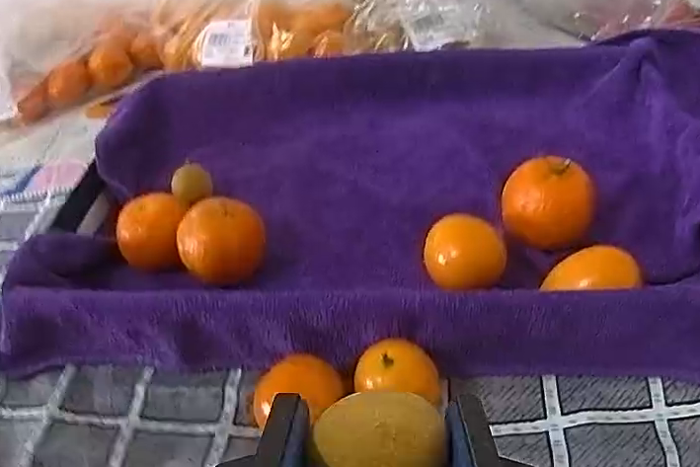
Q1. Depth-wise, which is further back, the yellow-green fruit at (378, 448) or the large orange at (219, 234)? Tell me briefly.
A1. The large orange is the farther one.

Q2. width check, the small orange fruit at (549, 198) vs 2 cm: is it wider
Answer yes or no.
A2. yes

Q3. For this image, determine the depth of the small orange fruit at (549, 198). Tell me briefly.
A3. It's about 25.3 cm away.

